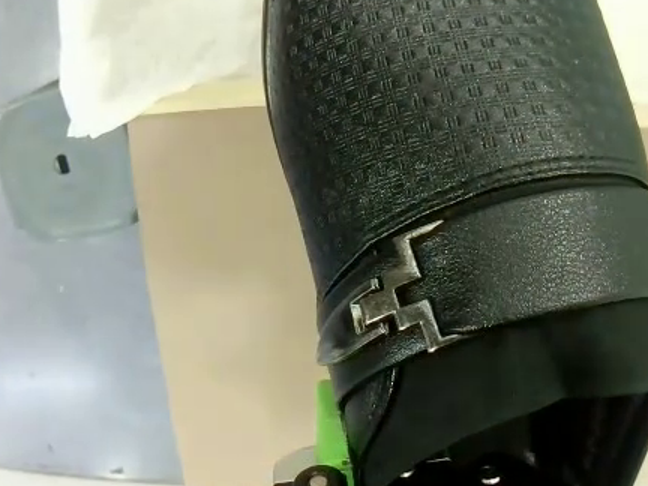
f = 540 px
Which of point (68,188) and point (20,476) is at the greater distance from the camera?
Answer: Point (20,476), by depth.
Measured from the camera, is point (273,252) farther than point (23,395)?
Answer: Nope
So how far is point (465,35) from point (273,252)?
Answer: Estimated: 30.3 centimeters.
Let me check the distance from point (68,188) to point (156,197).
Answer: Approximately 58.9 centimeters.
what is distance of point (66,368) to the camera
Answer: I'd say 147.0 centimeters.
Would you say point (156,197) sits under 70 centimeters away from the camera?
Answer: Yep
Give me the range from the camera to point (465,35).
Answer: Approximately 10.0 centimeters.
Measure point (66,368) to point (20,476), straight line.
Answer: Approximately 57.2 centimeters.
